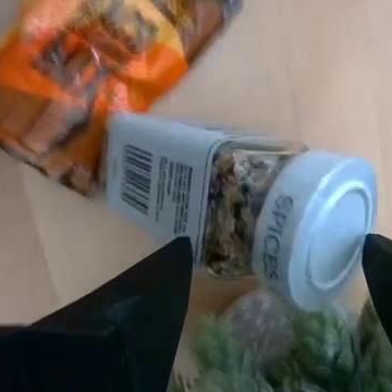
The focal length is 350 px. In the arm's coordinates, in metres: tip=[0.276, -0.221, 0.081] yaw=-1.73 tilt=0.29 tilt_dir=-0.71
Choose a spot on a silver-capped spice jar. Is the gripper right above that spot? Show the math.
Silver-capped spice jar: at (241, 212)
Going straight down, the gripper lands at: (274, 255)
Gap right in the picture ≈ -0.011 m
Gap up in the picture ≈ 0.014 m
Picture right, in the arm's axes = (cos(yaw), sin(yaw)) = (cos(-1.73), sin(-1.73)) = (-0.159, -0.987)
Picture up, in the arm's axes = (-sin(yaw), cos(yaw)) = (0.987, -0.159)
Move = gap right × picture right + gap up × picture up = -0.011 × (-0.159, -0.987) + 0.014 × (0.987, -0.159) = (0.016, 0.009) m
New position = tip + move = (0.276, -0.221) + (0.016, 0.009) = (0.292, -0.212) m
Distance to move = √(0.016² + 0.009²) = 0.018 m
Lined up (within 0.02 m)? 0.018 < 0.02, so yes
